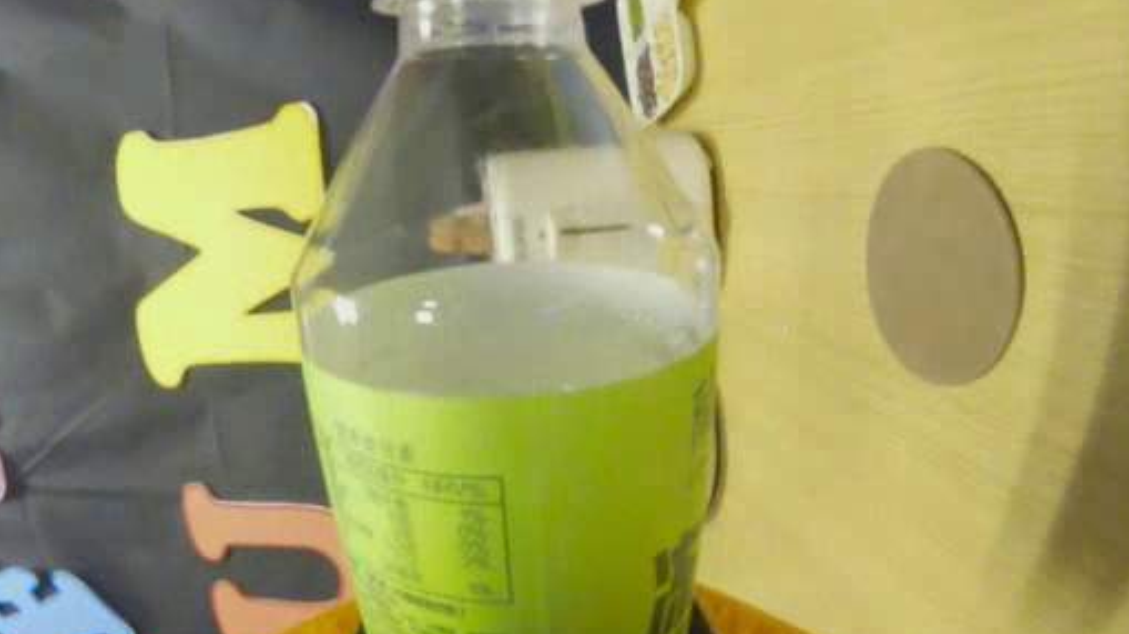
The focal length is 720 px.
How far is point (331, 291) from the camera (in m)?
0.091
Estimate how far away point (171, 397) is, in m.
0.809
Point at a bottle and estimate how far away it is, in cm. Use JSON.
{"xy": [509, 271], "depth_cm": 8.7}
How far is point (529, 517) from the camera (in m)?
0.089
